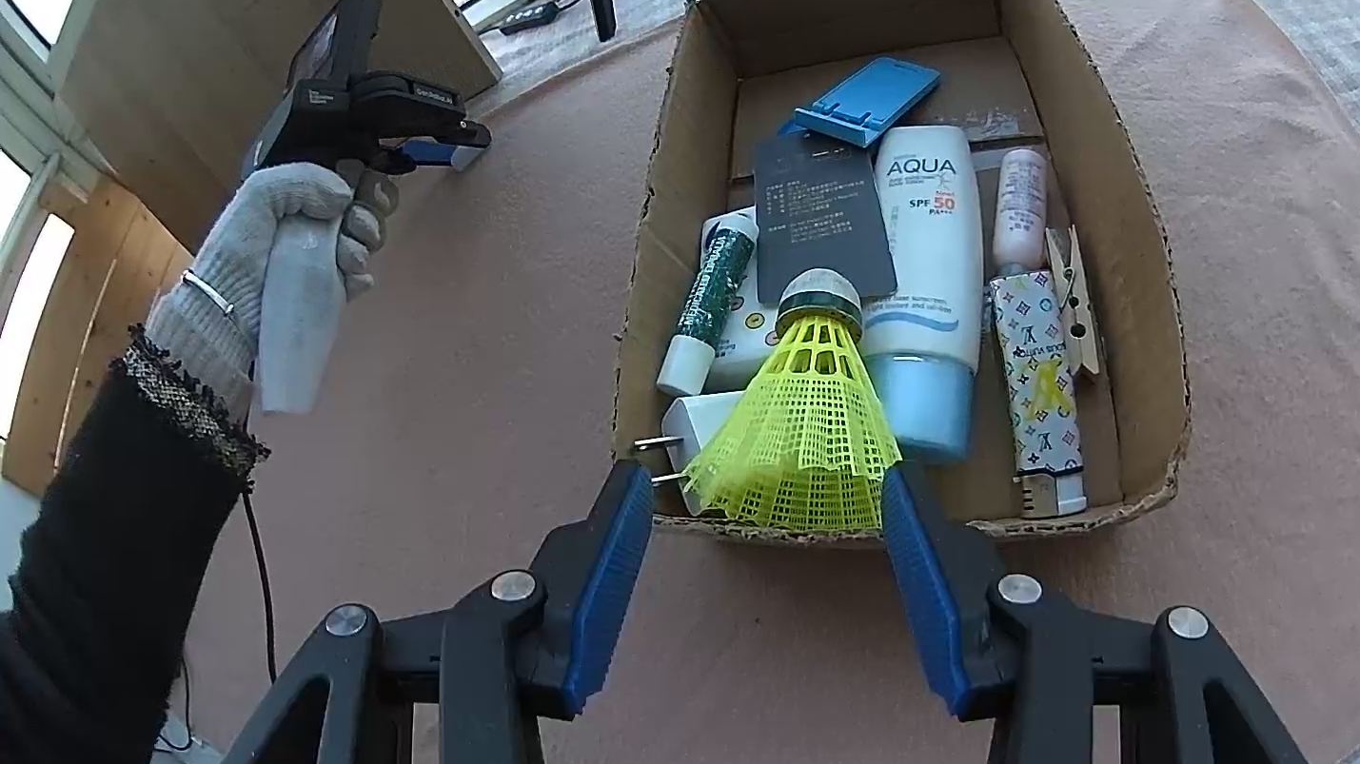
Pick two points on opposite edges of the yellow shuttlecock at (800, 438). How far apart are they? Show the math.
Real span ≈ 7.6 cm
Endpoints: (772, 528), (850, 283)
Apparent span = √((850 - 772)² + (528 - 283)²) = 257 px
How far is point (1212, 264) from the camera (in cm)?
19.1
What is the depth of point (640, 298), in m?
0.199
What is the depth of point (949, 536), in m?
0.089
